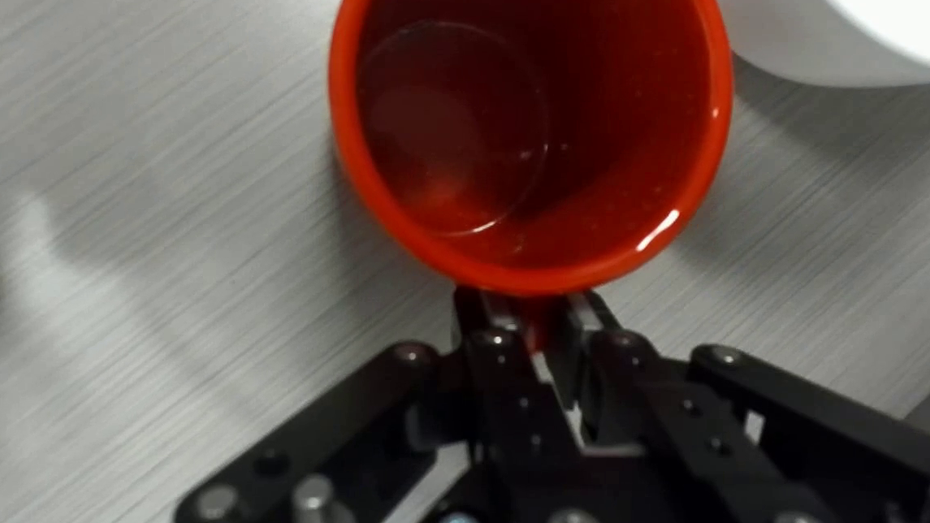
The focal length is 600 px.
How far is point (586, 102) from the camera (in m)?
0.179
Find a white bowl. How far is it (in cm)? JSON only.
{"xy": [824, 9], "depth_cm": 14.8}
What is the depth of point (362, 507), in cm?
9.7
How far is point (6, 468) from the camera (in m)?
0.190
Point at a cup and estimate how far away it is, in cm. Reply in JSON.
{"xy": [531, 63], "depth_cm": 19.9}
